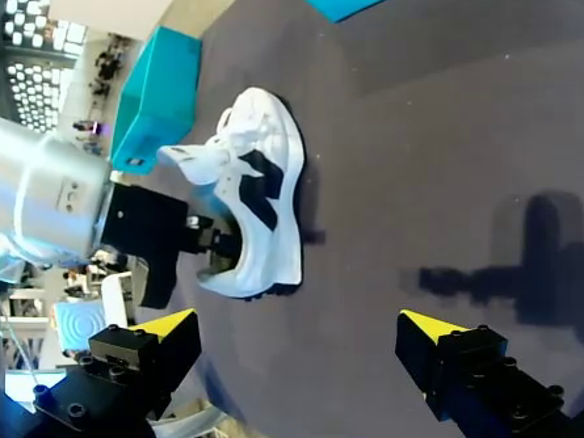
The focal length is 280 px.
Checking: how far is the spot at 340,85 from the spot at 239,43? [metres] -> Roughly 0.317 metres.
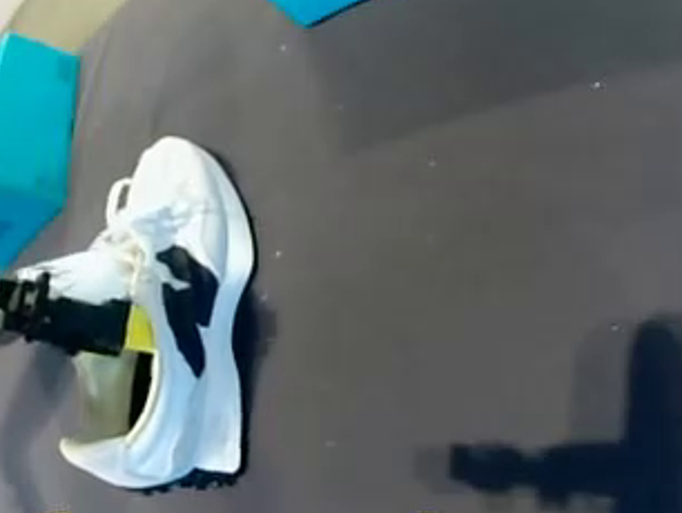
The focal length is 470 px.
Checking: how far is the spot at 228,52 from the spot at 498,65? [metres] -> Roughly 0.269 metres.
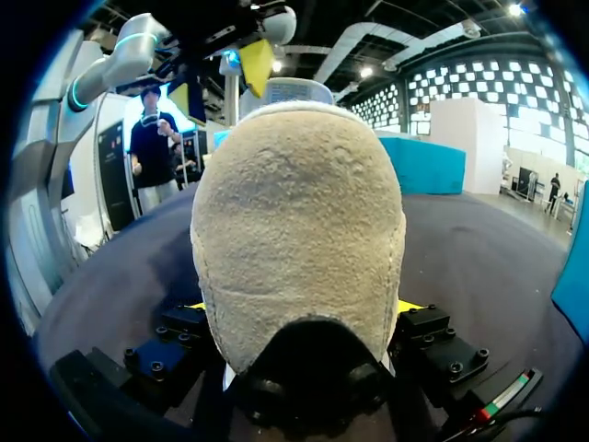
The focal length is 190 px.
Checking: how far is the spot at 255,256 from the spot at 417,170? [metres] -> Roughly 0.483 metres.
